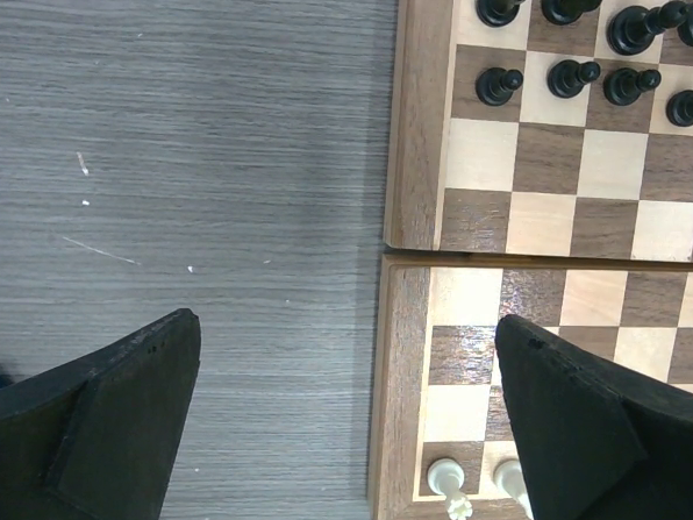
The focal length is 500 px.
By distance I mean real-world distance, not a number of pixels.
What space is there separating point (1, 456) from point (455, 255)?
0.20 metres

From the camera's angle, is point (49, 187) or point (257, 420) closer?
point (49, 187)

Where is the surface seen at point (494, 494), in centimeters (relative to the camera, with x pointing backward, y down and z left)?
(-25.1, 11.9, -7.5)

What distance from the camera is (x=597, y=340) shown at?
237 millimetres

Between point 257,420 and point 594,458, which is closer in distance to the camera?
point 594,458

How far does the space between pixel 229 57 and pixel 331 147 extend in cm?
6.0

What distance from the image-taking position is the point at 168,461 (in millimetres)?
123

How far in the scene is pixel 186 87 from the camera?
0.744 ft

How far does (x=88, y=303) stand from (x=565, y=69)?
23.9 centimetres

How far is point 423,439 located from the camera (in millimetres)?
241

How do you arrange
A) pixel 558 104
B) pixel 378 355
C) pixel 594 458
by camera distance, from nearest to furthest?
1. pixel 594 458
2. pixel 558 104
3. pixel 378 355

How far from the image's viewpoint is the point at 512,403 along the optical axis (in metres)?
0.13

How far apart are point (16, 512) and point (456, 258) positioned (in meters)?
0.20

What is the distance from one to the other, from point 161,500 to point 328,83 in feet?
0.60

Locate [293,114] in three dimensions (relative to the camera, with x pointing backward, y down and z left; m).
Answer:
(-0.233, -0.067, 0.024)

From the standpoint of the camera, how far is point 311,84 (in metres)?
0.23

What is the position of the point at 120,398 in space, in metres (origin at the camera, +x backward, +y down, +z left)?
(-0.099, 0.027, 0.044)

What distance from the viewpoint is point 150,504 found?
0.372 ft

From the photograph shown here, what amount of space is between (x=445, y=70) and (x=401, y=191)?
53 millimetres

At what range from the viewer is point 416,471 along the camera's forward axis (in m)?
0.24

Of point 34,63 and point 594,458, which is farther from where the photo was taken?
point 34,63

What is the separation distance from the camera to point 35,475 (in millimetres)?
73

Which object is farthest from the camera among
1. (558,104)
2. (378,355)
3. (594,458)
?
(378,355)
